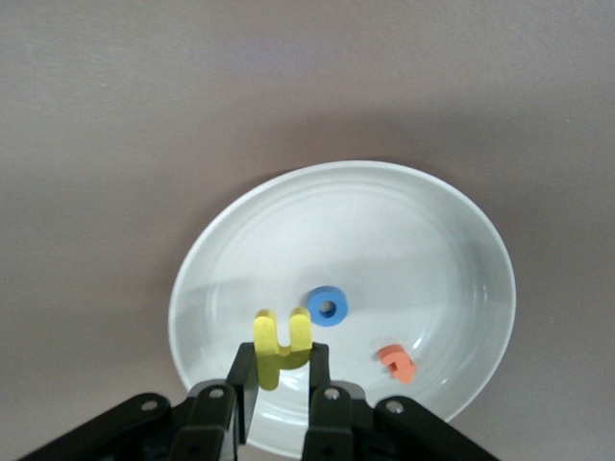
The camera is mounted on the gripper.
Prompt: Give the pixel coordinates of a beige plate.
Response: 451,240

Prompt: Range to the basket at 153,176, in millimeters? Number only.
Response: basket not visible

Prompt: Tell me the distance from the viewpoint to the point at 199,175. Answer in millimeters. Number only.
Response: 203

